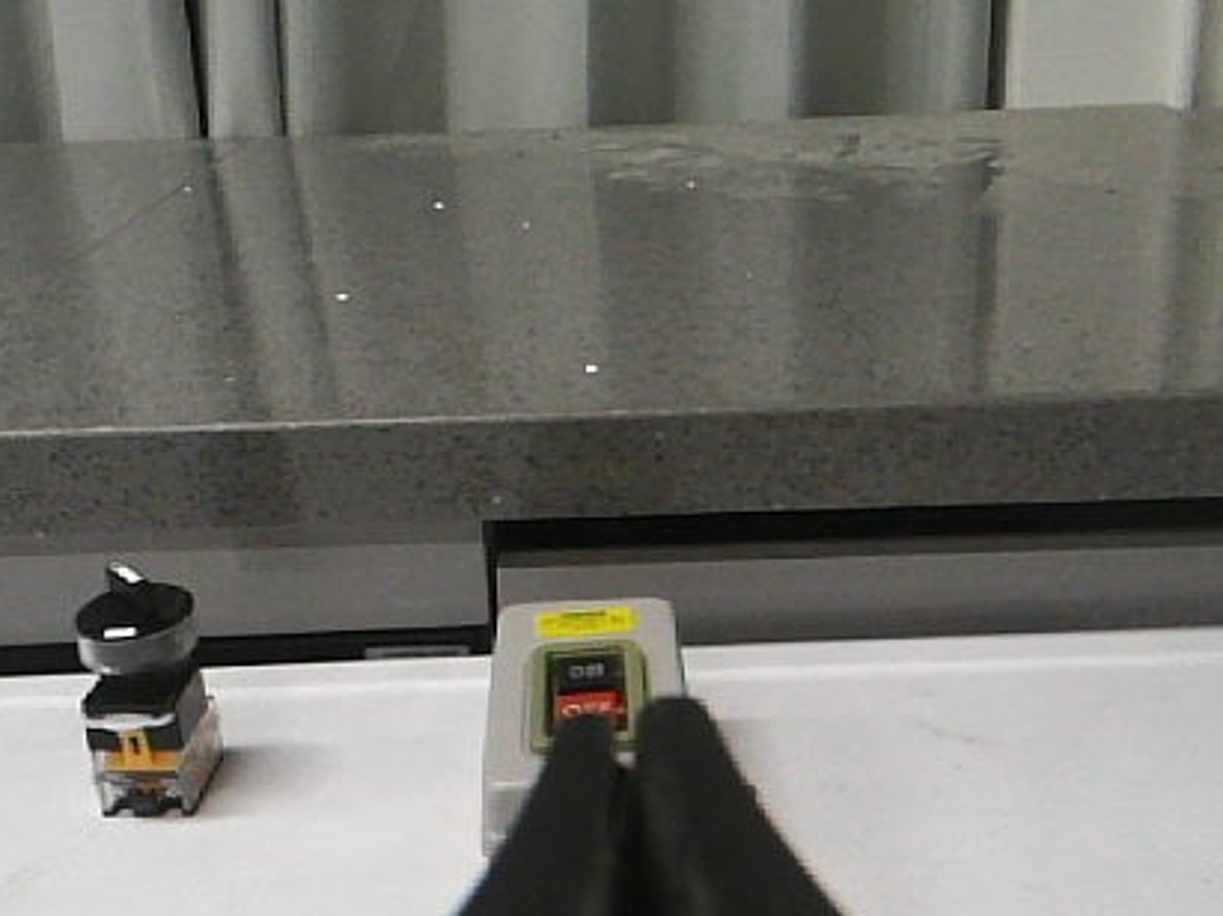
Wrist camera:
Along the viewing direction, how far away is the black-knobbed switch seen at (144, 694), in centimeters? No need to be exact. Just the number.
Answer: 44
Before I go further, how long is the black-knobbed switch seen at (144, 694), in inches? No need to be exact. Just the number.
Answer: 3
